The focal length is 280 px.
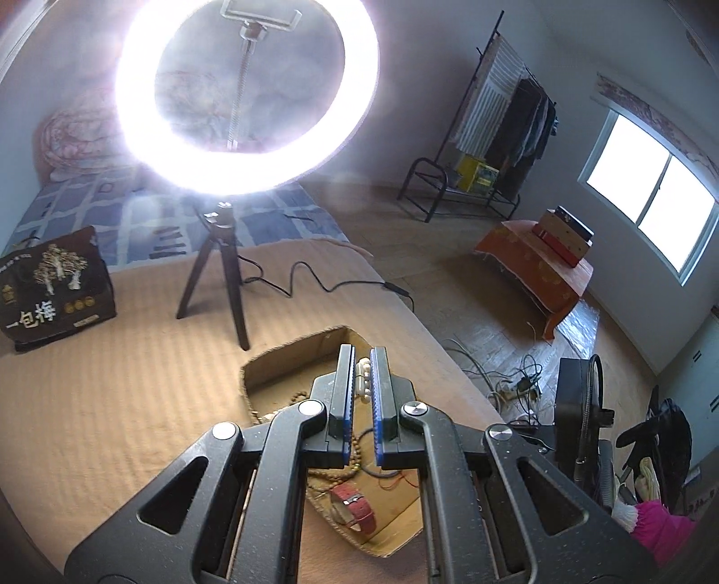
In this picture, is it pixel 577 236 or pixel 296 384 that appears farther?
pixel 577 236

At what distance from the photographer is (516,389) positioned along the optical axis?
2.861 ft

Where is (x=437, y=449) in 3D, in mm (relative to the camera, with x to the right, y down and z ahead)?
(20, 43, 60)

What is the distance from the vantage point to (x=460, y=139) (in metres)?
1.605

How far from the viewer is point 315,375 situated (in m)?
0.363

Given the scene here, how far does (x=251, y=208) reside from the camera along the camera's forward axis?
669 millimetres

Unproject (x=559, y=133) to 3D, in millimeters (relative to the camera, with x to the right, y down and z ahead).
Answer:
(2141, -1615, 2075)

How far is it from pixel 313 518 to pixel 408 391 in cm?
26.6

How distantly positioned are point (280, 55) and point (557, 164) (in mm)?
3180

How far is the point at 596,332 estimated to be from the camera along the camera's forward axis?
1.580 m

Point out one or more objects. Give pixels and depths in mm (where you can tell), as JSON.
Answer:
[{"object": "red watch", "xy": [355, 503], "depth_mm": 201}, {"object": "cream pearl necklace", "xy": [363, 376]}]

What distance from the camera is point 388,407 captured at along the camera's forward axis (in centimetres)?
7.9

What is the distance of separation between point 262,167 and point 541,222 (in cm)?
186.4

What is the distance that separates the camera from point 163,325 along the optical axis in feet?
1.098

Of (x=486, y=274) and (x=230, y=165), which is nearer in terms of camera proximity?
(x=230, y=165)

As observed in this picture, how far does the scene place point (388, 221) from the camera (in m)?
1.634

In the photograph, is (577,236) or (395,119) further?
(395,119)

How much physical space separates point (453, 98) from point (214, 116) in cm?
225.2
